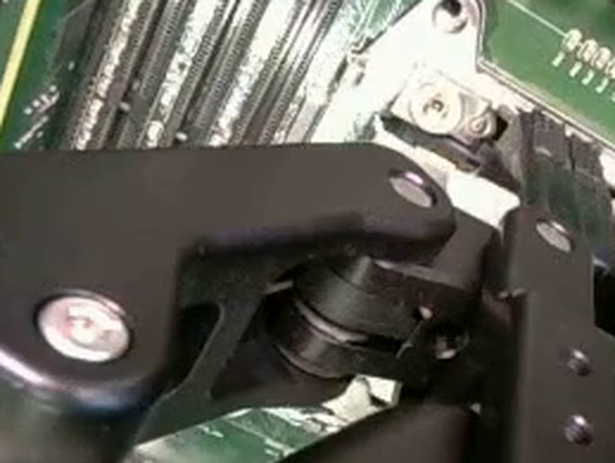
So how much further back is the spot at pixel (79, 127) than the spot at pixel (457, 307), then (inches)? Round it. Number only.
2
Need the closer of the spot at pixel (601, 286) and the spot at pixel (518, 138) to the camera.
spot at pixel (601, 286)
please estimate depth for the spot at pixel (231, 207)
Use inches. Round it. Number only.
4
